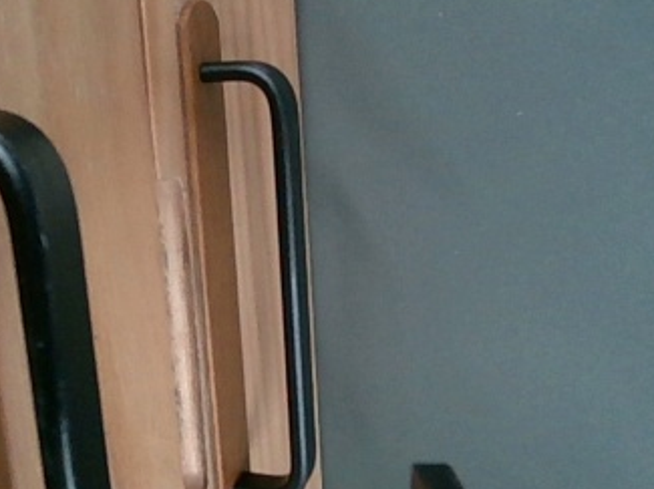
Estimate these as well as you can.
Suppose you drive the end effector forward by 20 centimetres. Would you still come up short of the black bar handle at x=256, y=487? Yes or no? No
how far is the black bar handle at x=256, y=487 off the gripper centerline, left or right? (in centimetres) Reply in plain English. 2.2 centimetres to the right, roughly.
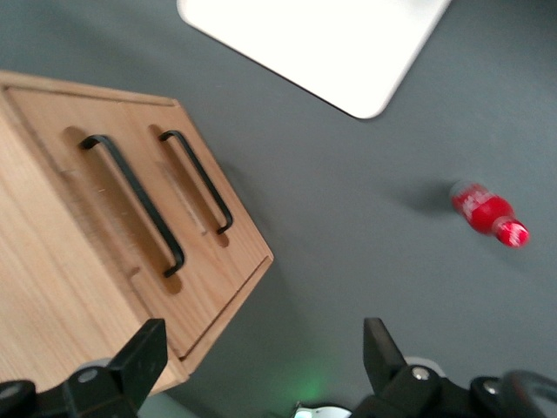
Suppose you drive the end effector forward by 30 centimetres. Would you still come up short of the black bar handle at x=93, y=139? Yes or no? No
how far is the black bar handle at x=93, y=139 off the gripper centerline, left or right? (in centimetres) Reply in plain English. 18.6 centimetres to the left, roughly.
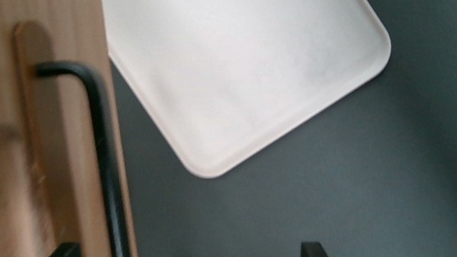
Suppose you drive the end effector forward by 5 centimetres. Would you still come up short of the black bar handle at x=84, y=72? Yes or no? No
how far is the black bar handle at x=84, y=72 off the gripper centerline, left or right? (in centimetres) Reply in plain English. 4.7 centimetres to the left, roughly.
